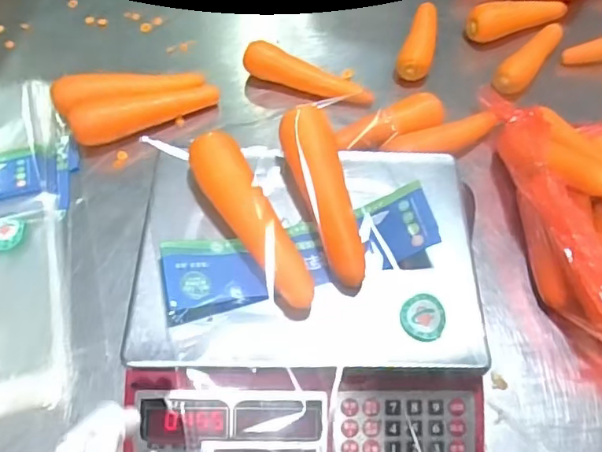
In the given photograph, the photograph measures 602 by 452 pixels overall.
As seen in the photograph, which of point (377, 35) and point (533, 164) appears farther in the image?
point (377, 35)

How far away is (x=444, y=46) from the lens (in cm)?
79.4

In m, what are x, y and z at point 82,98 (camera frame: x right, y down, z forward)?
(-0.258, -0.150, 0.656)

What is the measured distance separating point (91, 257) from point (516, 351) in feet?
1.50

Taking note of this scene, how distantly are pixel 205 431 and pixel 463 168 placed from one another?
17.30 inches

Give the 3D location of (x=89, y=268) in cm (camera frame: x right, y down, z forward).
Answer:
(-22.7, 4.6, 59.6)

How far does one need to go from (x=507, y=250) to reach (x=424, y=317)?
224 mm

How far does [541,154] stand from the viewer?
0.59 metres

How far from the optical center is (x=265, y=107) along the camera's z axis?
73.2 centimetres

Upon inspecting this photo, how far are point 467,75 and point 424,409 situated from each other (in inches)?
19.55

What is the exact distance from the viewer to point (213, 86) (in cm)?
73.4

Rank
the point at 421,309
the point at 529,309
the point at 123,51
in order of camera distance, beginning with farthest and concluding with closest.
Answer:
1. the point at 123,51
2. the point at 529,309
3. the point at 421,309

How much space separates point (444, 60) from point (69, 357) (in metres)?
0.61

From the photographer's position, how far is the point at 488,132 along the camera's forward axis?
2.309 feet

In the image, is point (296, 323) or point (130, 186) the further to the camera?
point (130, 186)

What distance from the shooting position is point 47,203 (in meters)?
0.64

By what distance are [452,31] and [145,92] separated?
1.451 feet

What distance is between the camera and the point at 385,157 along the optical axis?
0.55m

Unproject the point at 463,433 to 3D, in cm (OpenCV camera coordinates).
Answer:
(13.6, 17.4, 46.8)

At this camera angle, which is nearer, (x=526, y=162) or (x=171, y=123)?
(x=526, y=162)

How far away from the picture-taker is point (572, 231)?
0.55 meters

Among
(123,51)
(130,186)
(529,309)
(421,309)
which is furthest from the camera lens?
(123,51)

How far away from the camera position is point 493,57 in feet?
2.59
